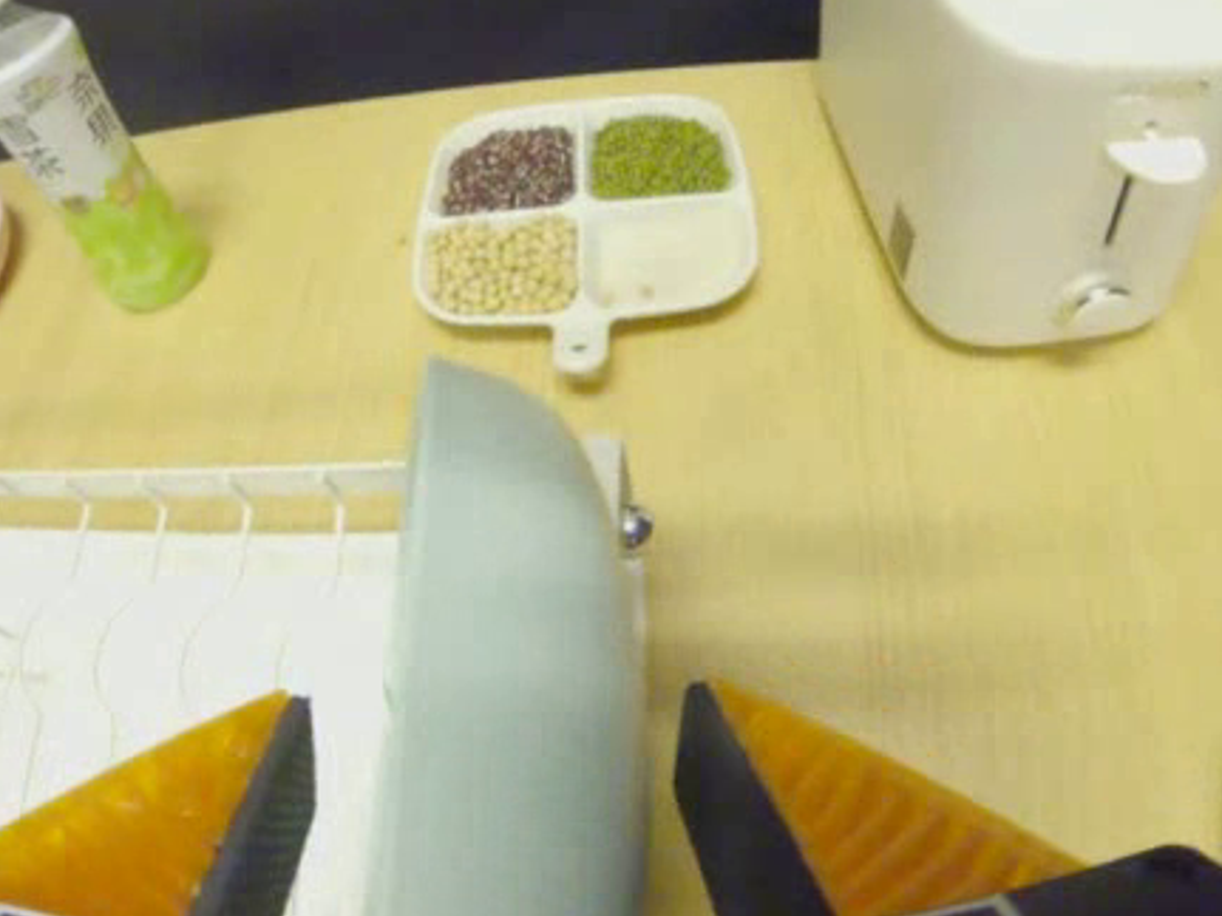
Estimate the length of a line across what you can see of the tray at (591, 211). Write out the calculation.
True size ≈ 17.2 cm
Opposite edges: (411, 255), (755, 223)
Size in pixels = √((755 − 411)² + (255 − 223)²) = 345 px
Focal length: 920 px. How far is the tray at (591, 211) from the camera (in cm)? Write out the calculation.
Distance from the camera = focal length × true size ÷ size in pixels = 920 × 17.2 ÷ 345 = 45.9 cm
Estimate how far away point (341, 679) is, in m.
0.314
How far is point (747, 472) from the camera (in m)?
0.350
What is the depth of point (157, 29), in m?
0.606
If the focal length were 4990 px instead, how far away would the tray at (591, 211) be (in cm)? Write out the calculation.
Distance from the camera = focal length × true size ÷ size in pixels = 4990 × 17.2 ÷ 345 = 248.8 cm
